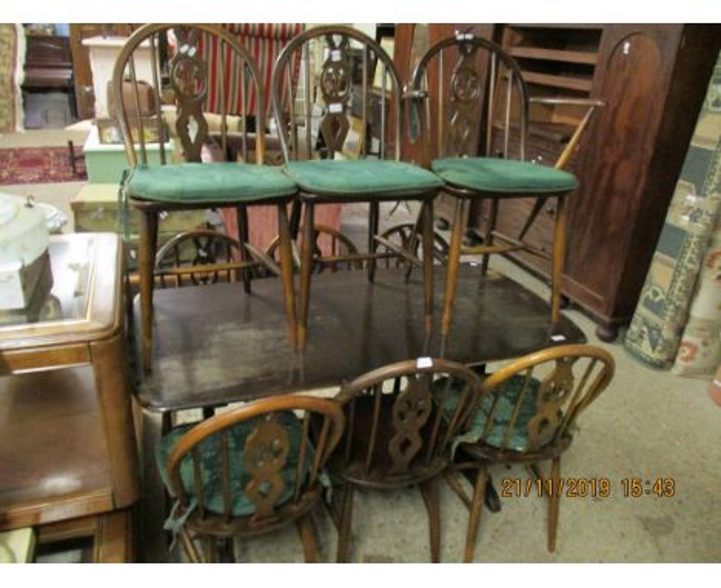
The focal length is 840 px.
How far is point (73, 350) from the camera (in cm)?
172.5
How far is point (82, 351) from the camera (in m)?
1.735
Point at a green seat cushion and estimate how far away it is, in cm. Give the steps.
Pixel: (208, 183)
Endpoints: (127, 183), (295, 185)
Size in the image = √((295 - 127)² + (185 - 183)²) = 168 px
Actual size ≈ 38.2 cm
Distance = focal length · actual size / size in the image = 840 · 38.2 / 168 = 191.0 cm
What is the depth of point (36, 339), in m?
1.709
